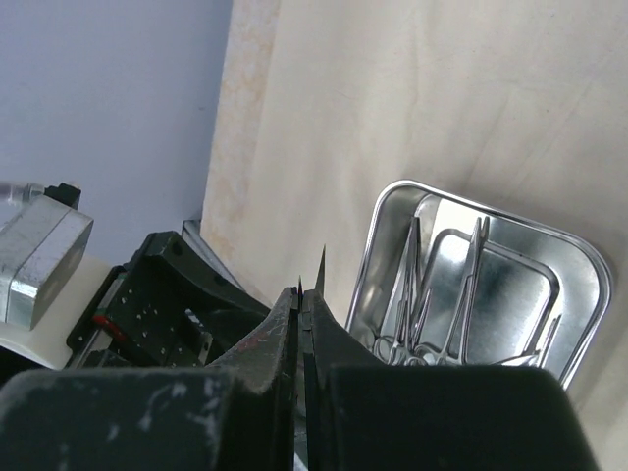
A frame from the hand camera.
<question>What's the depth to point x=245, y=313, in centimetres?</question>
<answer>Approx. 23 centimetres</answer>
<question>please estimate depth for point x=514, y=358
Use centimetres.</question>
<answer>Approx. 26 centimetres</answer>
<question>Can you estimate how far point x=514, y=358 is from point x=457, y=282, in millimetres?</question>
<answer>Approx. 65 millimetres</answer>
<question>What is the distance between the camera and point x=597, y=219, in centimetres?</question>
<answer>Approx. 22 centimetres</answer>
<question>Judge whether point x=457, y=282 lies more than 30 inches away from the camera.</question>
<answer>No</answer>
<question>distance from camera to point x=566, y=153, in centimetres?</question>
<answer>Approx. 23 centimetres</answer>
